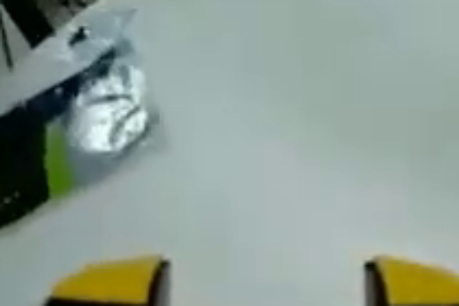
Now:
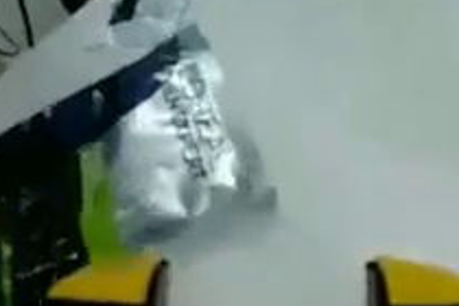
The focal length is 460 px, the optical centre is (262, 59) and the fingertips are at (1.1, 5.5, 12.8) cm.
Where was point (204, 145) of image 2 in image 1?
[125, 110]
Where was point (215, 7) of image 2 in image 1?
[154, 35]
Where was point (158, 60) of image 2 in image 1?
[100, 64]
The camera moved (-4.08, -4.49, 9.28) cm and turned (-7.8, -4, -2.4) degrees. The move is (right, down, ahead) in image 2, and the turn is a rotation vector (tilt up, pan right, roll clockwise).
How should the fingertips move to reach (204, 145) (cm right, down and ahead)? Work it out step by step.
Same point in image 1: (125, 110)
Lens distortion: small
With the camera's turn undone = (125, 110) rotated by (7.8, 4, 2.4) degrees = (159, 42)
Disparity in y = 42 - 145 = -103 px
Pixels from centre = 42 - 59 = -17 px
Depth = (focal length * move down - pixels from centre * move ahead) / disparity = (460 * (-4.49) - (-17) * 9.28) / (-103) = (-2065.4 - (-157.76)) / (-103) = -1907.64 / (-103) = 18.5 cm
Right of the camera = (x - centre x) * depth / focal length = (204 - 262) * 18.5 / 460 = -2.3 cm
Down from the camera = (y - centre y) * depth / focal length = (145 - 59) * 18.5 / 460 = 3.5 cm
Offset = (right, down, depth) - fingertips = (-2.3, 3.5, 18.5) - (1.1, 5.5, 12.8) = (-3.4, -2.0, 5.7) cm
Between the fingers? no
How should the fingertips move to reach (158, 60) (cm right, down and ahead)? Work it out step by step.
Same point in image 1: (100, 64)
Lens distortion: small
With the camera's turn undone = (100, 64) rotated by (7.8, 4, 2.4) degrees = (135, -4)
Disparity in y = -4 - 60 = -64 px
Pixels from centre = -4 - 59 = -63 px
Depth = (focal length * move down - pixels from centre * move ahead) / disparity = (460 * (-4.49) - (-63) * 9.28) / (-64) = (-2065.4 - (-584.64)) / (-64) = -1480.76 / (-64) = 23.1 cm
Right of the camera = (x - centre x) * depth / focal length = (158 - 262) * 23.1 / 460 = -5.2 cm
Down from the camera = (y - centre y) * depth / focal length = (60 - 59) * 23.1 / 460 = 0.1 cm
Offset = (right, down, depth) - fingertips = (-5.2, 0.1, 23.1) - (1.1, 5.5, 12.8) = (-6.3, -5.4, 10.3) cm
Between the fingers? no
